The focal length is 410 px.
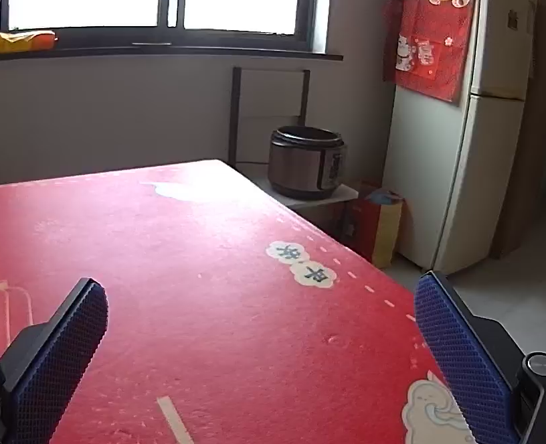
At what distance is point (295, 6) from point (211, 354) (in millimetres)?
1762

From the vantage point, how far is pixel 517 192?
1.883 m

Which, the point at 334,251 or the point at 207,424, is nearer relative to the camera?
the point at 207,424

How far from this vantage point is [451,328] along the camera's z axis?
9.4cm

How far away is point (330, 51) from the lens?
1.732 m

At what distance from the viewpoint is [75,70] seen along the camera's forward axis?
3.952ft

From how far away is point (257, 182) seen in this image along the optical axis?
163.4cm

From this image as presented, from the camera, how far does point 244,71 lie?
60.93 inches

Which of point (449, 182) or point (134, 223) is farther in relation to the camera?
point (449, 182)

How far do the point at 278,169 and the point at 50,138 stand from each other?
0.807 m

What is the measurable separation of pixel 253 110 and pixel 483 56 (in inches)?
38.07

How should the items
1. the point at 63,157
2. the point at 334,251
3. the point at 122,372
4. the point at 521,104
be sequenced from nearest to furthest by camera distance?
the point at 122,372 < the point at 334,251 < the point at 63,157 < the point at 521,104

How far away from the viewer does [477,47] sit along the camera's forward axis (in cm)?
139.1

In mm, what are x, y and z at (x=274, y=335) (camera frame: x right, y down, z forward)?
(1, 106, 375)

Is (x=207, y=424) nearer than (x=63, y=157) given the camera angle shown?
Yes

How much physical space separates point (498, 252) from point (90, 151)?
6.690 feet

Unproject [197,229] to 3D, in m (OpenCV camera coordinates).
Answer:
(-0.102, 0.011, 0.553)

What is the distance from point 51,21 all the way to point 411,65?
4.933 feet

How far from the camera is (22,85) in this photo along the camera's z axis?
3.680 ft

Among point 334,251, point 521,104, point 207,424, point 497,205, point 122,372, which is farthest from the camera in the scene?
point 497,205

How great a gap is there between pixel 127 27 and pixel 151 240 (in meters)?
1.164

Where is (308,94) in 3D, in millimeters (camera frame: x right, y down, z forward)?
(160, -555, 1747)

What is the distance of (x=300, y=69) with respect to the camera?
167.8cm
